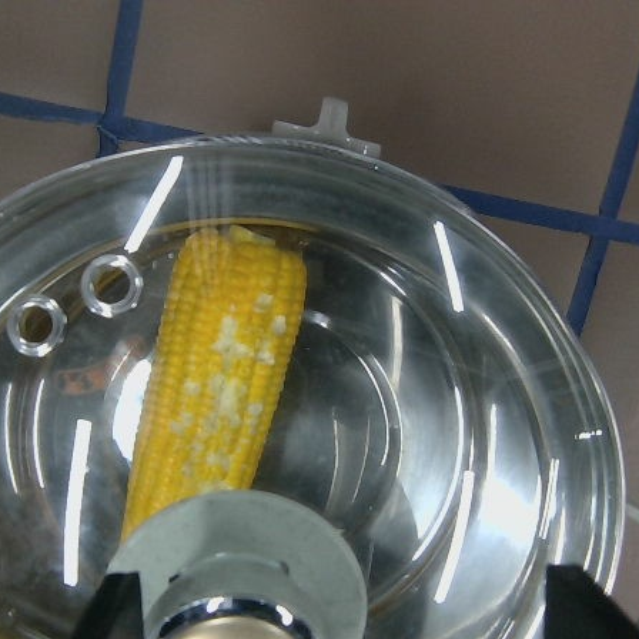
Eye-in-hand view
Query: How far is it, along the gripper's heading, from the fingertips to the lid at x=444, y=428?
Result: Still 12.6 centimetres.
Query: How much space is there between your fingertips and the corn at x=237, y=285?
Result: The gap is 11.3 centimetres.
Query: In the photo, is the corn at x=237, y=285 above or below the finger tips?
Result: The corn at x=237, y=285 appears above the finger tips in the photo.
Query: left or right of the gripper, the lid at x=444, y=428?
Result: Hmm, right.
